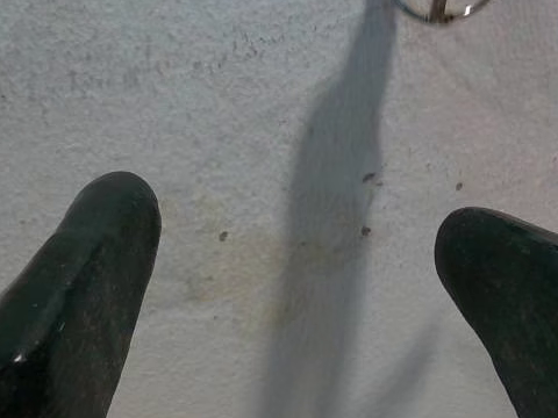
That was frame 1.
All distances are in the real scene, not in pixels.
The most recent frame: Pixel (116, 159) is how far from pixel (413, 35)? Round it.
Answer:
About 12 cm
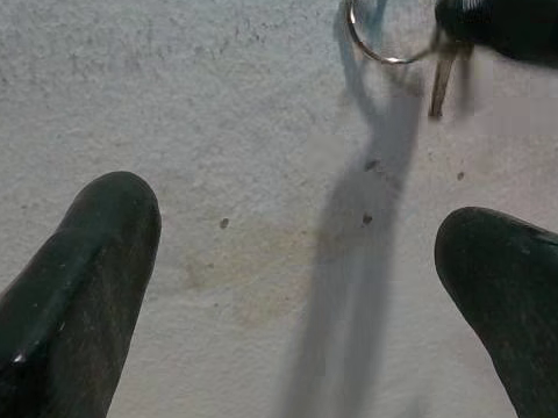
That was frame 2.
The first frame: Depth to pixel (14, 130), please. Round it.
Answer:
About 14 cm
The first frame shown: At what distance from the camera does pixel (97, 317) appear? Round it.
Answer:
About 7 cm
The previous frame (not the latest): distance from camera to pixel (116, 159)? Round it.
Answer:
About 16 cm
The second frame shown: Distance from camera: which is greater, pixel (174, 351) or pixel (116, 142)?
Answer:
Pixel (174, 351)
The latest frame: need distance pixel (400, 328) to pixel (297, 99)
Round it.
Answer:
About 14 cm
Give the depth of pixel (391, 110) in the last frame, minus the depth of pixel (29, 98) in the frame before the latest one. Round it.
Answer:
5 cm
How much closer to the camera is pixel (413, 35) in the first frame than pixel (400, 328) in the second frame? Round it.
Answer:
7 cm
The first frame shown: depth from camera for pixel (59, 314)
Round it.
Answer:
About 6 cm
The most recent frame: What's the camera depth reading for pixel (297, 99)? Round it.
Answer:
About 17 cm
